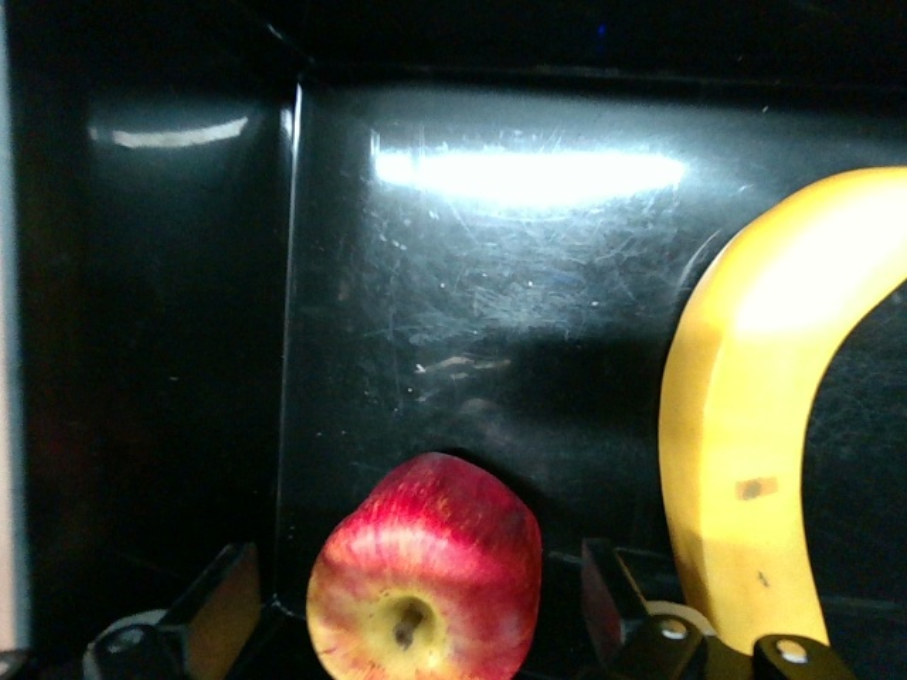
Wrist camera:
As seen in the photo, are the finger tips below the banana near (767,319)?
Yes.
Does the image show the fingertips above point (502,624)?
Yes.
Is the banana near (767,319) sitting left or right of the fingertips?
Going by the photo, right.
